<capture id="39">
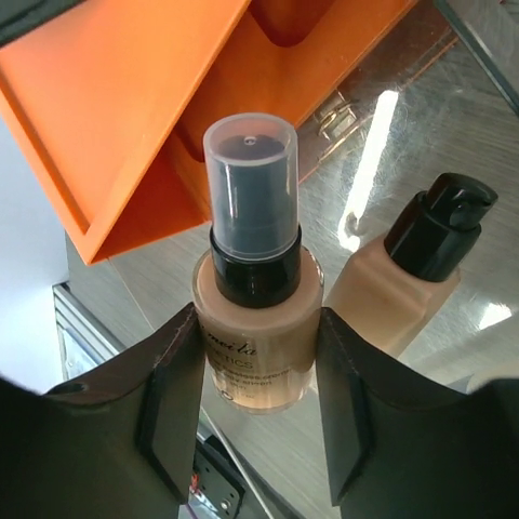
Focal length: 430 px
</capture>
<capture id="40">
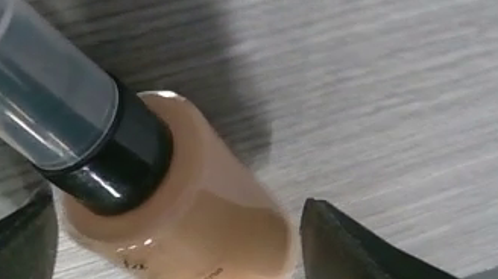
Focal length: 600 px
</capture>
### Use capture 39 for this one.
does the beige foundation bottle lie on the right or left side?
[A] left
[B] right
B

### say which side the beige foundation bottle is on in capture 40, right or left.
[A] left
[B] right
A

